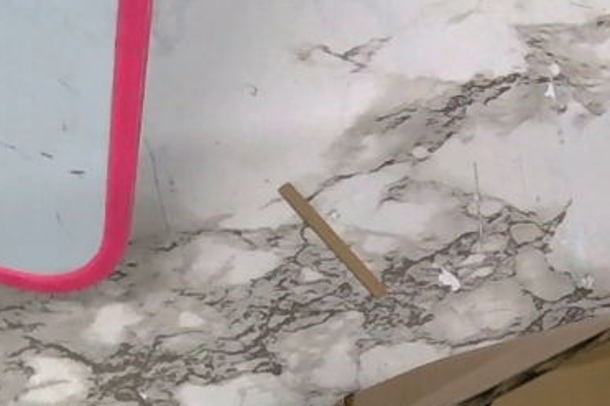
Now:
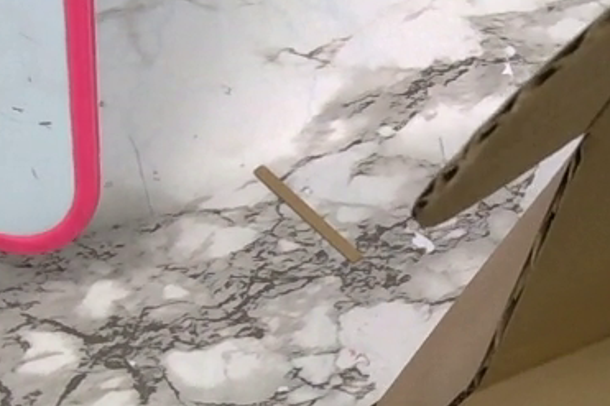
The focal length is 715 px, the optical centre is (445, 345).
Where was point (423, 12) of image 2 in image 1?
[468, 15]
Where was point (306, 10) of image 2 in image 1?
[343, 1]
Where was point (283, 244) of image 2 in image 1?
[306, 273]
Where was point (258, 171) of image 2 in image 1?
[284, 189]
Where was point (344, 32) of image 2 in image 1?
[383, 31]
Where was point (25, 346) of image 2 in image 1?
[29, 372]
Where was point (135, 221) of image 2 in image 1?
[149, 237]
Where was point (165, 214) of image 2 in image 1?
[182, 231]
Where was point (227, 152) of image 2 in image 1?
[251, 163]
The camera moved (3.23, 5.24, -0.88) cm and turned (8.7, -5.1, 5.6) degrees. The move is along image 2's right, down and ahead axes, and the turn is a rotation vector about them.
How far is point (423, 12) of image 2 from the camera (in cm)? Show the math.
In image 1: (468, 15)
Lens distortion: small
With the camera's turn undone = (468, 15) rotated by (-8.7, 5.1, -5.6) degrees = (503, 134)
Shift in y = 134 - 12 = 122 px
Pixels from centre = 134 - 345 = -211 px
Depth = (focal length * move down - pixels from centre * move ahead) / shift = (715 * 5.24 - (-211) * (-0.88)) / 122 = (3746.6 - 185.68) / 122 = 3560.92 / 122 = 29.2 cm
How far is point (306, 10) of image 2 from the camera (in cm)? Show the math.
In image 1: (343, 1)
Lens distortion: small
With the camera's turn undone = (343, 1) rotated by (-8.7, 5.1, -5.6) degrees = (386, 137)
Shift in y = 137 - 10 = 127 px
Pixels from centre = 137 - 345 = -208 px
Depth = (focal length * move down - pixels from centre * move ahead) / shift = (715 * 5.24 - (-208) * (-0.88)) / 127 = (3746.6 - 183.04) / 127 = 3563.56 / 127 = 28.1 cm
